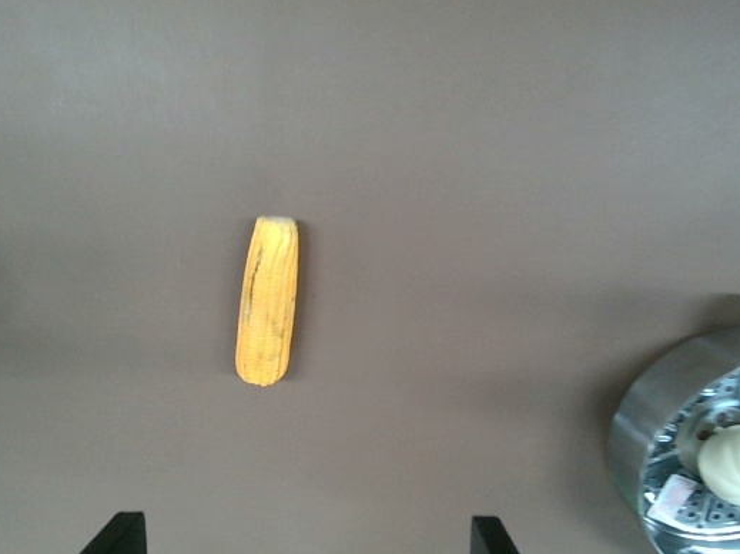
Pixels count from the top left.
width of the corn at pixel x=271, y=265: 4.7 cm
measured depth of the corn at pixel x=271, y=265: 48.0 cm
